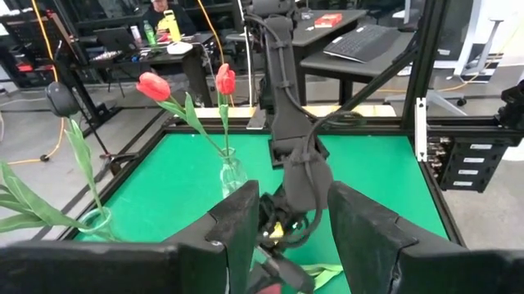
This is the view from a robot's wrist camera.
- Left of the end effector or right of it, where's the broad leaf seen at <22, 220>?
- left
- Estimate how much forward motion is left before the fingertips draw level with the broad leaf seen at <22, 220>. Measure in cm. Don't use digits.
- sixteen centimetres
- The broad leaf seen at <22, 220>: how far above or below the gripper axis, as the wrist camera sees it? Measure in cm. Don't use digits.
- twelve centimetres down
